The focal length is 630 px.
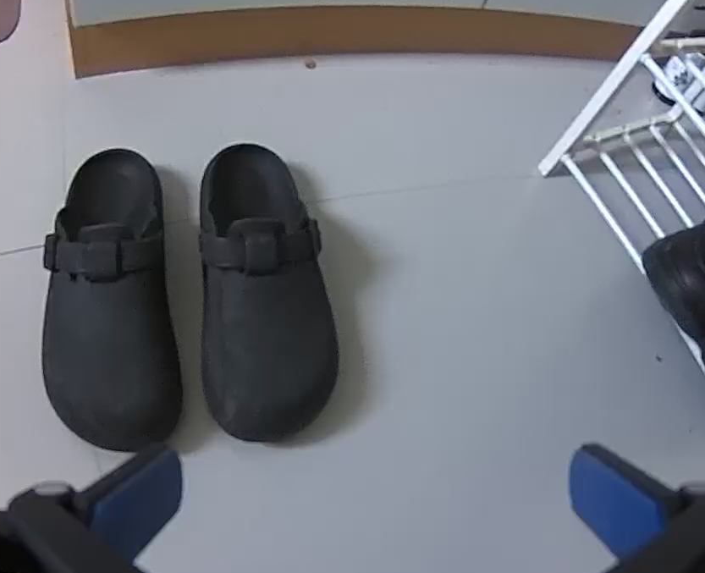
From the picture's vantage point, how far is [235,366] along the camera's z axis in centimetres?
48.5

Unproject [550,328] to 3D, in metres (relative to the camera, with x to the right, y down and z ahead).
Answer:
(0.209, 0.044, 0.639)

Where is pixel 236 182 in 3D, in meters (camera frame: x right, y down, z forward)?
(-0.113, -0.102, 0.599)

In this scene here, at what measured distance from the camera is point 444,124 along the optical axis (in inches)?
29.40

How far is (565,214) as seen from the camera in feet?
2.364

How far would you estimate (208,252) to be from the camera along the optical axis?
0.505m

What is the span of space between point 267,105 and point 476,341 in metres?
0.356

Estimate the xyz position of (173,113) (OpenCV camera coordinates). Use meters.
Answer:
(-0.202, -0.195, 0.668)

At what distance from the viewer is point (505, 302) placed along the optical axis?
642mm

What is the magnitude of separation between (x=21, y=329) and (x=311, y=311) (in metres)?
0.270

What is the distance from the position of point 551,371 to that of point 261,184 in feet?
1.137

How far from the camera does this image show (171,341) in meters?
0.511

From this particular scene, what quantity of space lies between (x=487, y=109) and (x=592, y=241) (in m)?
0.220

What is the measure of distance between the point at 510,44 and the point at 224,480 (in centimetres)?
67.8

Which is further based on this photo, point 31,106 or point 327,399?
point 31,106

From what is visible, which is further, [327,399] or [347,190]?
[347,190]

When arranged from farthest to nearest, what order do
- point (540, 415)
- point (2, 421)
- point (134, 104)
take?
1. point (134, 104)
2. point (540, 415)
3. point (2, 421)

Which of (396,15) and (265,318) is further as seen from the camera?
(396,15)

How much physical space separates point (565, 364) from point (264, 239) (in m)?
0.340

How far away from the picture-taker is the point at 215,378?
49.0 centimetres

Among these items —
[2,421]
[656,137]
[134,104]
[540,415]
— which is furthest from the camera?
[656,137]

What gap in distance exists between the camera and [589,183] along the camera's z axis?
0.752m

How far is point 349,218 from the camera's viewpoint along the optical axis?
648 mm
